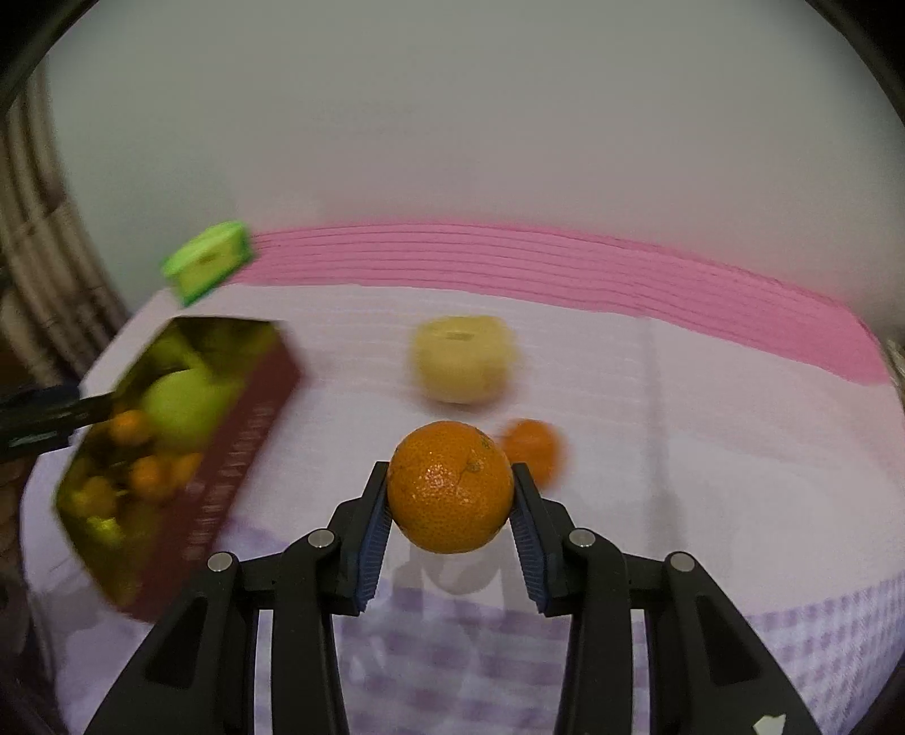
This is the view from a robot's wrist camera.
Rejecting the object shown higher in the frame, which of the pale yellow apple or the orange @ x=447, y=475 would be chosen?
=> The orange
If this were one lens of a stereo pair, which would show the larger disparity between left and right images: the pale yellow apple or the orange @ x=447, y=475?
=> The orange
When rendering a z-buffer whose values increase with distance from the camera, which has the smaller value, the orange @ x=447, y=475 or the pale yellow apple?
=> The orange
